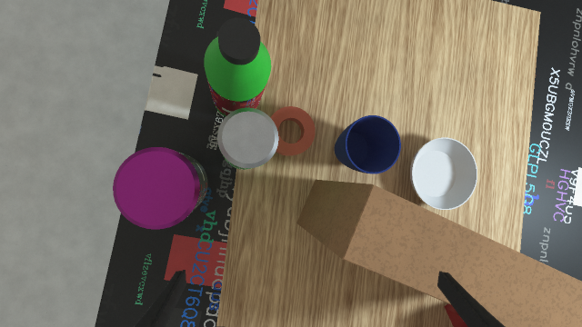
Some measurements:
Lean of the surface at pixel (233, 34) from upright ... 90 deg
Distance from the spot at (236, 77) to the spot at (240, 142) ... 2.1in
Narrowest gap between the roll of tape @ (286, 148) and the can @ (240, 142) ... 0.2in
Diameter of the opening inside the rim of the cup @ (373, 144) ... 2.4in
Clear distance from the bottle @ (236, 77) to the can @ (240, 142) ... 0.4in
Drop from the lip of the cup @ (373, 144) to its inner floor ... 2.6in
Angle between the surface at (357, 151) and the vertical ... 90 deg
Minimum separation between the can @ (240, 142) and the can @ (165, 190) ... 1.1in
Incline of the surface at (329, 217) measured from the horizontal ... 90 deg
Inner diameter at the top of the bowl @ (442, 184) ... 3.6in
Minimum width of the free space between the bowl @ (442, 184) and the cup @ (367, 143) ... 1.9in
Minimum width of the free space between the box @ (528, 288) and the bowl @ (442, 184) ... 1.1in
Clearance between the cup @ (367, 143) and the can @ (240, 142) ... 3.2in
